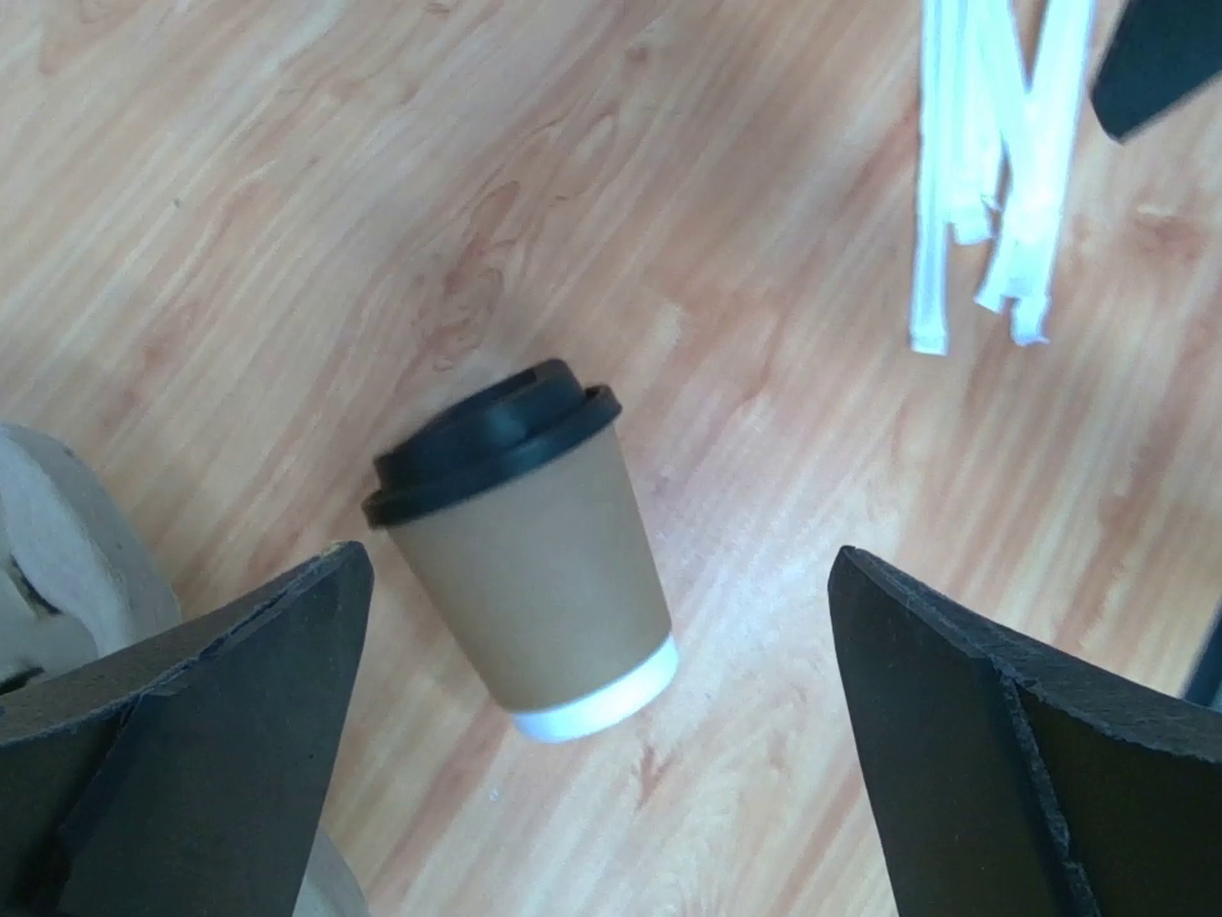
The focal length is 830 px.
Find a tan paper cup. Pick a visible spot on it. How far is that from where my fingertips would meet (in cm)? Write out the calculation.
Where the fingertips would meet: at (599, 571), depth ≈ 14.9 cm
Tan paper cup: at (504, 504), depth ≈ 23.3 cm
Ahead = object depth − fingertip depth = 23.3 − 14.9 = 8.4 cm
Right of the fingertips ≈ -2.7 cm
Down from the fingertips ≈ -0.8 cm
Distance = √(ahead² + right² + down²) = √(8.4² + (-2.7)² + (-0.8)²) = 8.9 cm
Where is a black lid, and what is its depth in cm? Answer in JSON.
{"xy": [516, 424], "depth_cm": 23.4}
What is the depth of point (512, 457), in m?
0.230
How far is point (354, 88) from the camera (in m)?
0.321
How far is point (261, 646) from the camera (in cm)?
10.3
